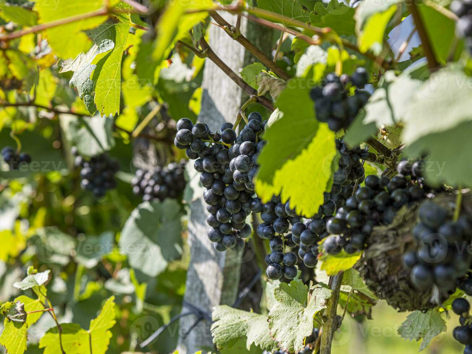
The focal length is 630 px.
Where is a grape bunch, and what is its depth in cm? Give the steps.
Location: (306, 226)
Edge pixels: (266, 273), (364, 150)
Apparent span = √((364 − 266)² + (273 − 150)²) = 157 px
Real span ≈ 14.3 cm
Depth = focal length × real span ÷ apparent span = 630 × 14.3 ÷ 157 = 57.4 cm
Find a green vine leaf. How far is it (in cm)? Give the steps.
Location: (296, 153)
Edge pixels: (296, 210), (298, 79)
Apparent span = √((298 − 296)² + (210 − 79)²) = 131 px
Real span ≈ 10.4 cm
Depth = focal length × real span ÷ apparent span = 630 × 10.4 ÷ 131 = 50.0 cm
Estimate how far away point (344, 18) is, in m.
0.52
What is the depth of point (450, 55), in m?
0.43
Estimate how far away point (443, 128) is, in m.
0.40
